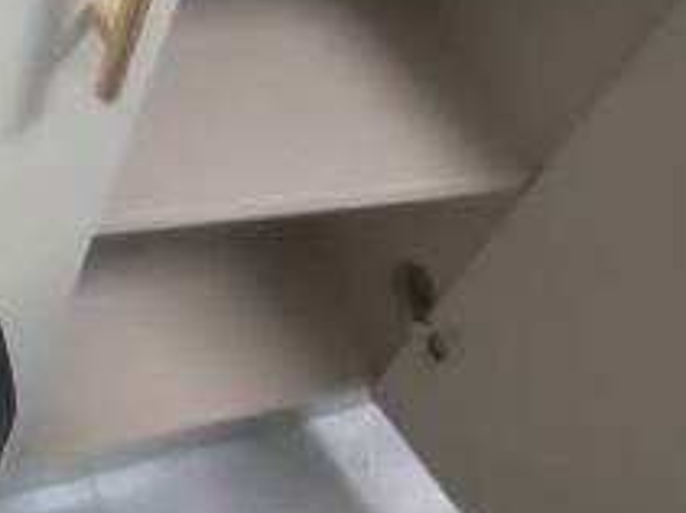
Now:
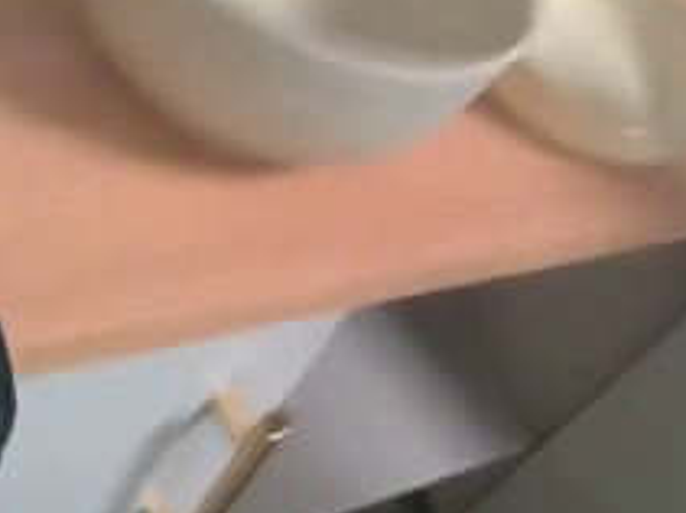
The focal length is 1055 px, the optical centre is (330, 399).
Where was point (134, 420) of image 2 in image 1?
out of view
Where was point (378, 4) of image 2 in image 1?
out of view
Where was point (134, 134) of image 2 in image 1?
out of view
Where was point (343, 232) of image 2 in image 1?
out of view
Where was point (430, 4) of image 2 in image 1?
out of view
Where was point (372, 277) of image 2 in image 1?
out of view
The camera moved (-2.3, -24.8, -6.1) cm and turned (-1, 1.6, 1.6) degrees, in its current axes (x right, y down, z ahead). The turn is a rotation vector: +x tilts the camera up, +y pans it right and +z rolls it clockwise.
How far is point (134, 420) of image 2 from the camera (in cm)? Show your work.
In image 1: out of view, so can't triangulate
Depth ≈ 40.9 cm
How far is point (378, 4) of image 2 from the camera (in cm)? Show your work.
In image 1: out of view, so can't triangulate
Depth ≈ 39.6 cm
